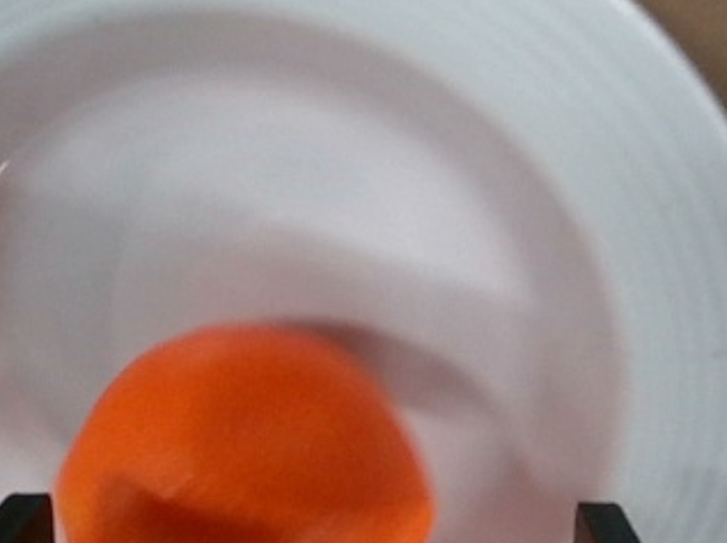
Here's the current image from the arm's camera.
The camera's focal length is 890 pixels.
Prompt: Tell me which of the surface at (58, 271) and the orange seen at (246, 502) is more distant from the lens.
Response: The surface at (58, 271).

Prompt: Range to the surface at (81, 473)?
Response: 16.4 centimetres.

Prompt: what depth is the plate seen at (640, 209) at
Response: 15.4 centimetres.

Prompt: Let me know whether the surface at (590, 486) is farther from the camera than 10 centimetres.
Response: Yes.

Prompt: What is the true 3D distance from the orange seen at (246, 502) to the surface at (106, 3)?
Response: 9.0 centimetres.

